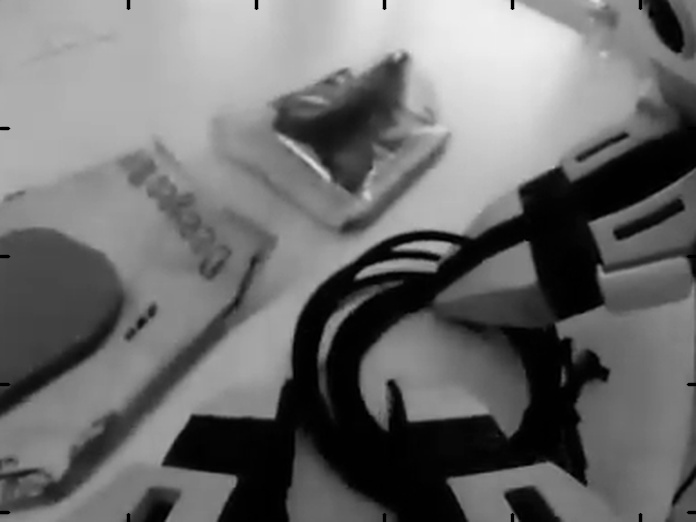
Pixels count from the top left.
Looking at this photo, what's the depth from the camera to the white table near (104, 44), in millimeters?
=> The z-distance from the camera to the white table near (104, 44) is 277mm.
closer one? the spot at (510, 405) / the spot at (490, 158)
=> Of the spot at (510, 405) and the spot at (490, 158), the lower depth value goes to the spot at (510, 405).
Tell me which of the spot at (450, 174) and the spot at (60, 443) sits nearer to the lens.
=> Between the spot at (450, 174) and the spot at (60, 443), the lens is nearest to the spot at (60, 443).
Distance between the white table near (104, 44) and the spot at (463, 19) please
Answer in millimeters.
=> Measured in 3D, the distance from the white table near (104, 44) to the spot at (463, 19) is 626mm.
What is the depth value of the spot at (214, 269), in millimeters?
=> The spot at (214, 269) has a depth from the camera of 138mm.
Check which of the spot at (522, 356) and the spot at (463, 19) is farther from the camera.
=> Of the spot at (522, 356) and the spot at (463, 19), the one farther from the camera is the spot at (463, 19).
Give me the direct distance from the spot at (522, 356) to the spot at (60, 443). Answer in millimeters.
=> As the crow flies, the spot at (522, 356) to the spot at (60, 443) is 178mm.
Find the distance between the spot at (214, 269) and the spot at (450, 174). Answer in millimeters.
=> From the spot at (214, 269) to the spot at (450, 174) it is 158mm.
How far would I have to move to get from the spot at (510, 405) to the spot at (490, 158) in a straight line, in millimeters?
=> The real-world distance between the spot at (510, 405) and the spot at (490, 158) is approximately 180mm.
